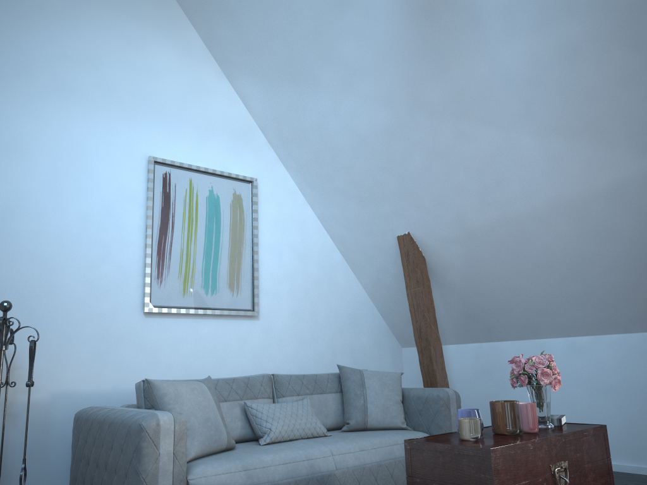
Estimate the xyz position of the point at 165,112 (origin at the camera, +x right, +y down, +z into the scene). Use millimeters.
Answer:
(-1258, -1032, 4454)

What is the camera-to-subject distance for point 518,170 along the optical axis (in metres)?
3.78

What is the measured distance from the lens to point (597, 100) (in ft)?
10.6

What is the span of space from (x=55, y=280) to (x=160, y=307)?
732 mm

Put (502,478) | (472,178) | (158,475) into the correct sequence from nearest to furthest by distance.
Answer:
(502,478), (158,475), (472,178)

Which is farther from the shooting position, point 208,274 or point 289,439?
point 208,274

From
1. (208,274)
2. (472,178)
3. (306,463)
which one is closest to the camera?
(306,463)

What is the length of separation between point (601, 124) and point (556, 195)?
0.58m

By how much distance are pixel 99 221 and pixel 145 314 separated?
2.41 ft

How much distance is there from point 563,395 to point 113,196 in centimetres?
370

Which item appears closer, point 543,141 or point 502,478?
point 502,478

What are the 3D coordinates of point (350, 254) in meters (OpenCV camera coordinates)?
(0.25, 0.12, 5.29)

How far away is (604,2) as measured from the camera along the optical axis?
294cm

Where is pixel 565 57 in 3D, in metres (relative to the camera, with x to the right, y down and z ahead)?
(1.38, -1.06, 3.20)

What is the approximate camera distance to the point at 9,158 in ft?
12.0

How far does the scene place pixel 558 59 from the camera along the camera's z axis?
127 inches

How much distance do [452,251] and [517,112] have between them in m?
1.34

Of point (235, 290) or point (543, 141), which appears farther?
point (235, 290)

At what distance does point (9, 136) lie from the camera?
369 centimetres

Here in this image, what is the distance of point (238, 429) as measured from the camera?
3.55 metres

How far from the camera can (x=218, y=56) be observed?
4804 millimetres

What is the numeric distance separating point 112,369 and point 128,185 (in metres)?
1.33

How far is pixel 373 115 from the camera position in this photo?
4.22 metres
